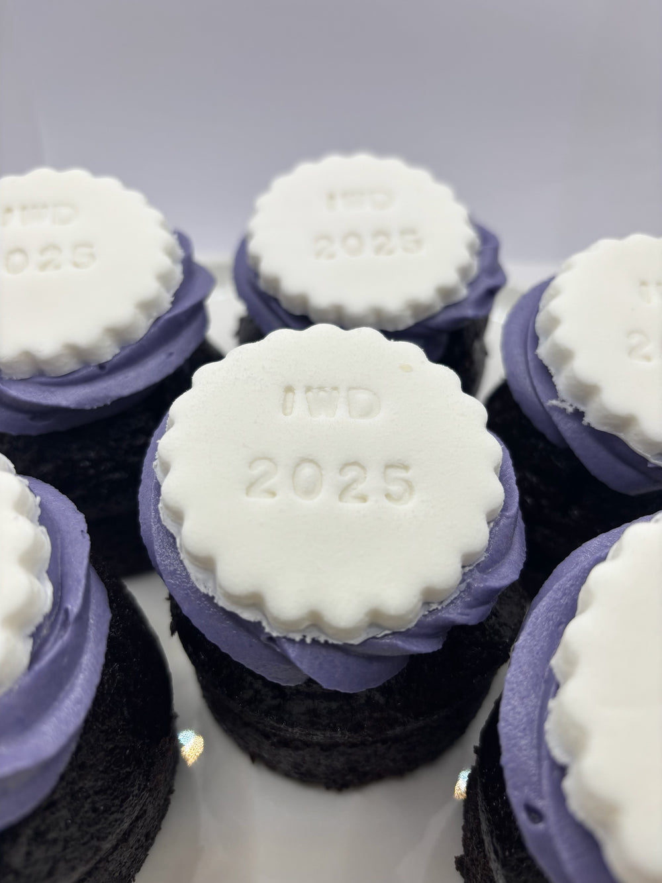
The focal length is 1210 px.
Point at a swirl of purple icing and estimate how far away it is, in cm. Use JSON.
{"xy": [325, 654], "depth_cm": 19.9}
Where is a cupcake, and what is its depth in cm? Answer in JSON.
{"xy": [335, 551], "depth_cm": 19.7}
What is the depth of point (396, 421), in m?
0.212
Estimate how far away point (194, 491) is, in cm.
20.3
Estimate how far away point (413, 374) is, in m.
0.220
